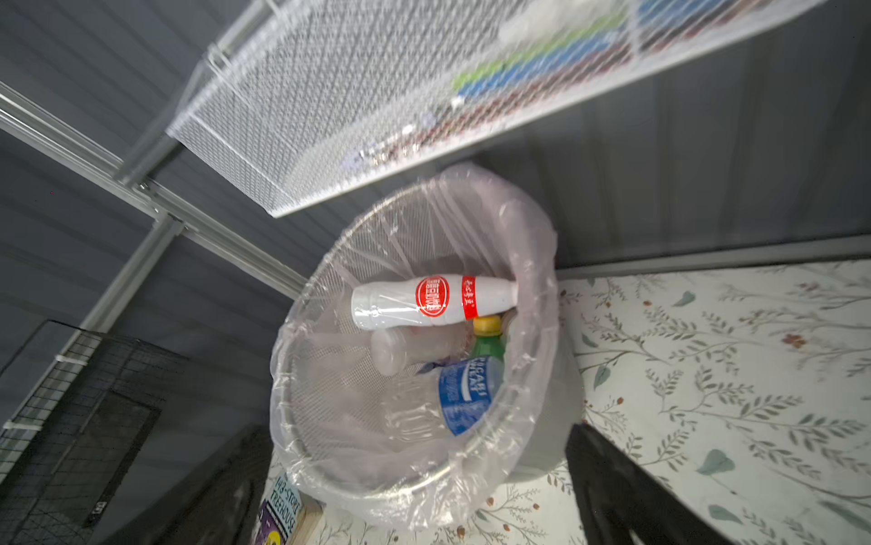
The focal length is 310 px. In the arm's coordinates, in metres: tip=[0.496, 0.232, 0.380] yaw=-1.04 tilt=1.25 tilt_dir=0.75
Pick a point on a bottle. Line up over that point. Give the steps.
Bottle: pixel (442, 299)
Where the gripper would land: (600, 515)
Gap right in the image ≈ -0.062 m
Gap up in the image ≈ 0.159 m
Image right, in the arm's axes = (cos(yaw), sin(yaw)) = (cos(-1.04), sin(-1.04)) = (0.506, -0.862)
Image up, in the arm's axes = (-sin(yaw), cos(yaw)) = (0.862, 0.506)
Move = gap right * image right + gap up * image up = -0.062 * (0.506, -0.862) + 0.159 * (0.862, 0.506) = (0.106, 0.134) m
Goal = tip + move = (0.496, 0.232) + (0.106, 0.134) = (0.602, 0.366) m
Length of the move = sqrt(0.106^2 + 0.134^2) = 0.171 m
Lined up to begin with (within 0.02 m)? 0.171 >= 0.02, so no
